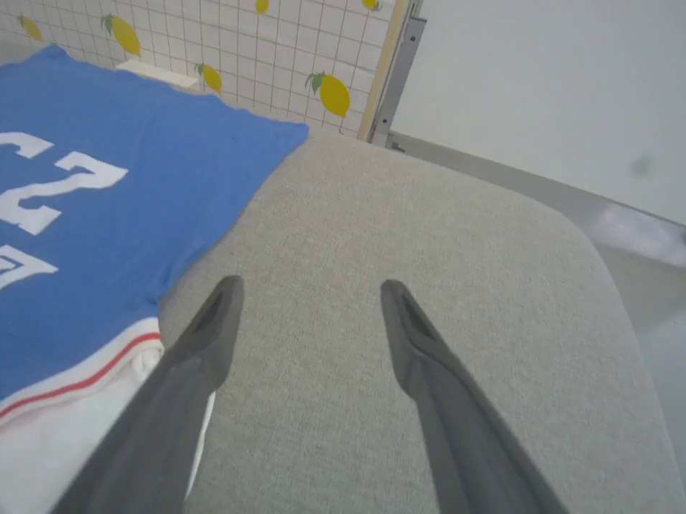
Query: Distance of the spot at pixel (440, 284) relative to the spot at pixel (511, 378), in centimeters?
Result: 7.9 cm
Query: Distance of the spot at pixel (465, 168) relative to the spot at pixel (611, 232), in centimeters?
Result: 50.1 cm
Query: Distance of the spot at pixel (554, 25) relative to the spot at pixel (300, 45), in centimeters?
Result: 58.1 cm
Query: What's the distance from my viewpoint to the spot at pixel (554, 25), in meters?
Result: 0.846 m
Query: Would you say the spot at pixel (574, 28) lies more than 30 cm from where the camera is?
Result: Yep
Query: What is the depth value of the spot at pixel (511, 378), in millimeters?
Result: 251 mm
